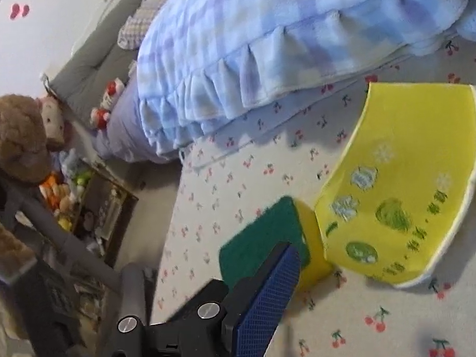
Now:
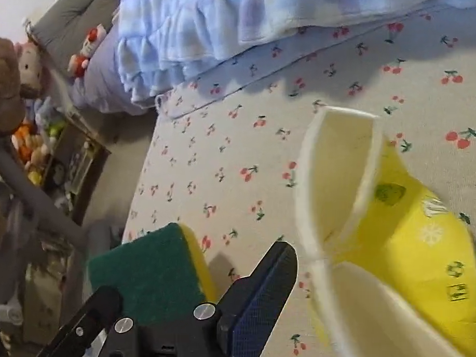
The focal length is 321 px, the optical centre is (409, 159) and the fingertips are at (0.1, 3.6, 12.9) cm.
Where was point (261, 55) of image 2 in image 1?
[265, 111]
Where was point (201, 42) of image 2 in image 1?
[212, 103]
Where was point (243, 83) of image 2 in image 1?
[253, 136]
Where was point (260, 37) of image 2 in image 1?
[258, 100]
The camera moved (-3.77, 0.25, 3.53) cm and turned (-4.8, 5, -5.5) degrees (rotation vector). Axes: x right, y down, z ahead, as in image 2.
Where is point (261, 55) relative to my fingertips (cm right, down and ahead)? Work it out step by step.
Match in image 1: (265, 111)
Lens distortion: too large to triangulate
Estimated depth ≈ 26.0 cm
Right of the camera ≈ -13.6 cm
Down from the camera ≈ -9.6 cm
Offset = (right, down, depth) - fingertips = (-13.6, -9.6, 26.0) - (0.1, 3.6, 12.9) = (-13.7, -13.2, 13.1) cm
Would closing now pinch that exact spot? no
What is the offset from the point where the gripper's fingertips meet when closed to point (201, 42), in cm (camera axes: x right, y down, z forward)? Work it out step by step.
Match in image 1: (212, 103)
Lens distortion: too large to triangulate
Estimated depth ≈ 23.7 cm
Right of the camera ≈ -19.4 cm
Down from the camera ≈ -10.9 cm
Offset = (right, down, depth) - fingertips = (-19.4, -10.9, 23.7) - (0.1, 3.6, 12.9) = (-19.5, -14.5, 10.8) cm
Would closing now pinch that exact spot? no
